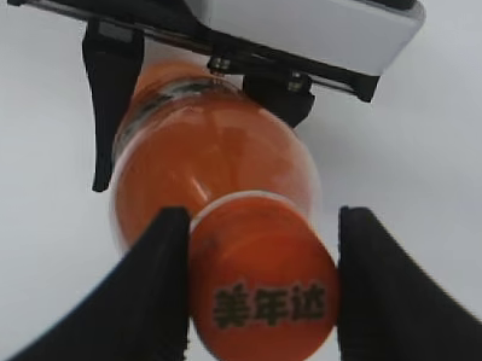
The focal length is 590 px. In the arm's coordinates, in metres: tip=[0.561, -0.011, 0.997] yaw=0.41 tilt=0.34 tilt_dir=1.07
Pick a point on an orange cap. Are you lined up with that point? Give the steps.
Orange cap: pixel (262, 273)
Where the gripper would land: (266, 256)
Offset right in the picture ≈ -0.004 m
Offset up in the picture ≈ 0.002 m
Picture right, in the arm's axes = (cos(yaw), sin(yaw)) = (cos(0.41), sin(0.41)) = (0.917, 0.399)
Picture up, in the arm's axes = (-sin(yaw), cos(yaw)) = (-0.399, 0.917)
Move = offset right × picture right + offset up × picture up = -0.004 × (0.917, 0.399) + 0.002 × (-0.399, 0.917) = (-0.004, 0.000) m
Goal = tip + move = (0.561, -0.011) + (-0.004, 0.000) = (0.557, -0.011) m
Length of the move = √((-0.004)² + 0.000²) = 0.004 m
Lined up (within 0.02 m)? 0.004 < 0.02, so yes
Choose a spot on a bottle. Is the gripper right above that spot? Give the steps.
Bottle: pixel (198, 147)
Where the gripper would land: (266, 256)
Offset right in the picture ≈ -0.006 m
Offset up in the picture ≈ 0.014 m
Picture right, in the arm's axes = (cos(yaw), sin(yaw)) = (cos(0.41), sin(0.41)) = (0.917, 0.399)
Picture up, in the arm's axes = (-sin(yaw), cos(yaw)) = (-0.399, 0.917)
Move = offset right × picture right + offset up × picture up = -0.006 × (0.917, 0.399) + 0.014 × (-0.399, 0.917) = (-0.011, 0.010) m
Goal = tip + move = (0.561, -0.011) + (-0.011, 0.010) = (0.550, -0.001) m
Length of the move = √((-0.011)² + 0.010²) = 0.015 m
Lined up (within 0.02 m)? 0.015 < 0.02, so yes
